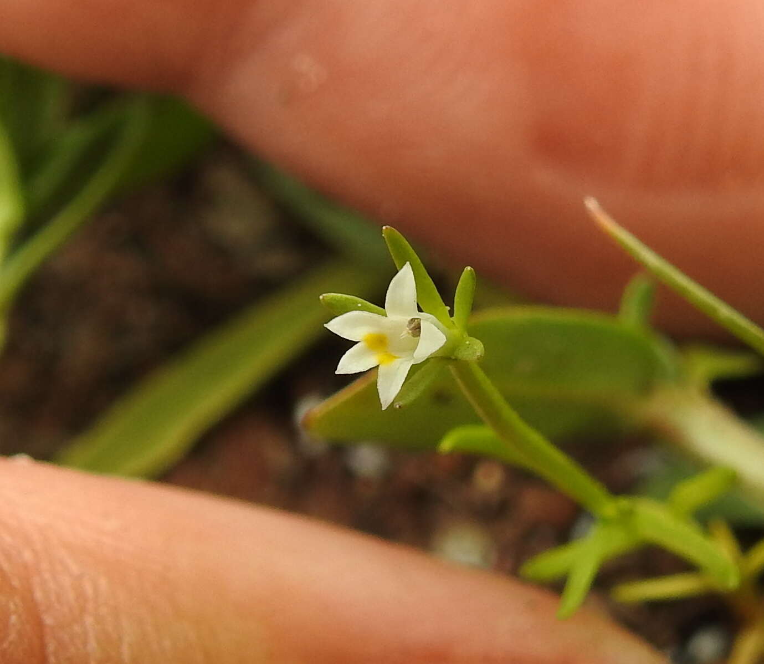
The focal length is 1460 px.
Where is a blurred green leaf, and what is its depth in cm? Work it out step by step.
Position in the image: (526, 373)
Endpoints: (306, 423), (663, 349)
Apparent size = √((663 - 306)² + (423 - 349)²) = 365 px
True size ≈ 1.9 cm
Depth = focal length · true size / apparent size = 1460 · 1.9 / 365 = 7.6 cm
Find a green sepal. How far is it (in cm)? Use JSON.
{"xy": [419, 276], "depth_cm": 5.6}
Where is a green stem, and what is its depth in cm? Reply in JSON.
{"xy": [530, 441], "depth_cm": 6.3}
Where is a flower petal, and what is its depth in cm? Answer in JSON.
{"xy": [356, 325], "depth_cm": 5.5}
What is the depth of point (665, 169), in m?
0.079
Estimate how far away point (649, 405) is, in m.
0.082
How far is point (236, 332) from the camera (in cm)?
9.7
